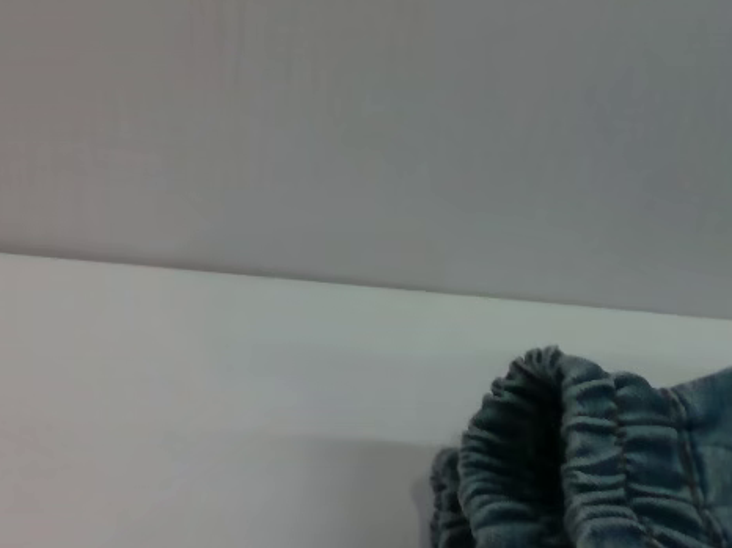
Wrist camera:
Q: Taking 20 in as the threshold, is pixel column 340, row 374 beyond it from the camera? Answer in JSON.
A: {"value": false}
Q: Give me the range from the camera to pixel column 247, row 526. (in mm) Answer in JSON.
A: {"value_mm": 280}
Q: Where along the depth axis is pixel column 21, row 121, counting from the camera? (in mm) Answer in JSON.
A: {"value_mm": 327}
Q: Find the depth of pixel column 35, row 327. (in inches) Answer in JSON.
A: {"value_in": 13}
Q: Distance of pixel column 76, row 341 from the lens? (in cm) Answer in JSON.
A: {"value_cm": 33}
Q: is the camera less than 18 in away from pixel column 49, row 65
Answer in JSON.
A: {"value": true}
